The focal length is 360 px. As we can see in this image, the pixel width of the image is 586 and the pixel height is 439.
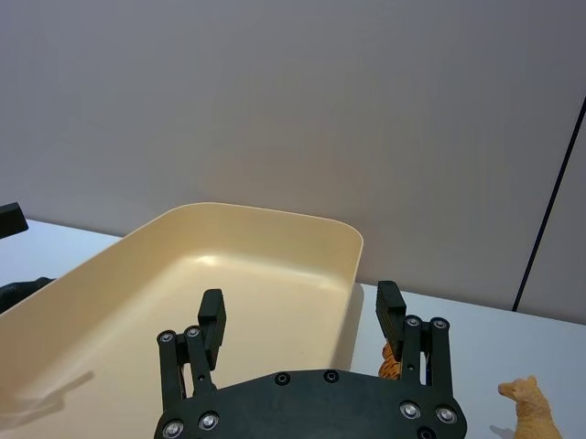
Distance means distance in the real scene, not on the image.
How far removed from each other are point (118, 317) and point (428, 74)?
404 millimetres

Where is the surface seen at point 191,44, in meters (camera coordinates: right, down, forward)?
(-0.115, -0.196, 0.398)

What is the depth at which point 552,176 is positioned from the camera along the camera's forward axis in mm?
360

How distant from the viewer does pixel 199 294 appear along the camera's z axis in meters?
0.423

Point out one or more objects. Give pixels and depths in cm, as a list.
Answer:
- tan toy animal [529, 412]: 24.0 cm

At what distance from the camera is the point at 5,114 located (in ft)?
1.654

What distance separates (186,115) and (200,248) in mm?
171

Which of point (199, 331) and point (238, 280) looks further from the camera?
point (238, 280)

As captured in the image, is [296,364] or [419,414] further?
[296,364]

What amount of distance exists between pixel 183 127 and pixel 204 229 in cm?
13.1

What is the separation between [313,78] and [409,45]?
100 mm

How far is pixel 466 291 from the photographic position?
0.428 metres

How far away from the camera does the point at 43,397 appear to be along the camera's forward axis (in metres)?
0.299

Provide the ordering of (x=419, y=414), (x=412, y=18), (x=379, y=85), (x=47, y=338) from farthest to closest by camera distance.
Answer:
1. (x=379, y=85)
2. (x=412, y=18)
3. (x=47, y=338)
4. (x=419, y=414)

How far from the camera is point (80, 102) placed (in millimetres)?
465

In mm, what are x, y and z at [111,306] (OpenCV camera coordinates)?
(-192, 91, 373)

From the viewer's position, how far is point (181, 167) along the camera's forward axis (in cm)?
46.5

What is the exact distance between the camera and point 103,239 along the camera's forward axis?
0.535 meters
